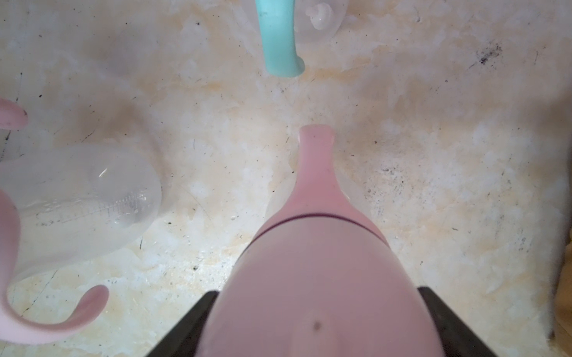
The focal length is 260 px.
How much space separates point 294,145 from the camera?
226mm

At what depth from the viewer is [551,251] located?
210mm

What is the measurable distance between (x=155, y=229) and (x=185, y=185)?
0.155 feet

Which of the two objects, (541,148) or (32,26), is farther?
(32,26)

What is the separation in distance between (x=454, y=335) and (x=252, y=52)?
22.0 cm

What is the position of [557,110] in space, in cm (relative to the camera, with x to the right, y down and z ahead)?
(23.3, -5.4, 19.5)

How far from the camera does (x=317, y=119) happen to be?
221 millimetres

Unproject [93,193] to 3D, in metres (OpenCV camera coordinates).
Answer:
(-0.170, 0.012, 0.255)

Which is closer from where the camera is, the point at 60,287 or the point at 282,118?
the point at 282,118

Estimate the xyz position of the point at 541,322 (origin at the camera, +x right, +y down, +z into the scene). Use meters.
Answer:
(0.237, 0.125, 0.220)

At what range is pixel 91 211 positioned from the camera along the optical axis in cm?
25.7

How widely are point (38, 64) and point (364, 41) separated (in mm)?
284

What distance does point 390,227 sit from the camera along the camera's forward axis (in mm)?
226

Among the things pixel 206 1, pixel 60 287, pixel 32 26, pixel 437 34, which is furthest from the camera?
pixel 60 287

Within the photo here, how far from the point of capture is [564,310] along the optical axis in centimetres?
18.7

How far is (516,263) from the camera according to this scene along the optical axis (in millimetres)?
216

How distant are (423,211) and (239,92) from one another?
189 mm

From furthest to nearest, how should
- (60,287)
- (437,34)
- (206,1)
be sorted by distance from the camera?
(60,287), (206,1), (437,34)

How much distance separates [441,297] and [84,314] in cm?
27.0

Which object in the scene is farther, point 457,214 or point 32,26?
point 32,26

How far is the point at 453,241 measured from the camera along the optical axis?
0.722 ft

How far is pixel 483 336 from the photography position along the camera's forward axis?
23.0cm

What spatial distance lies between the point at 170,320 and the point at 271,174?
16.0 cm
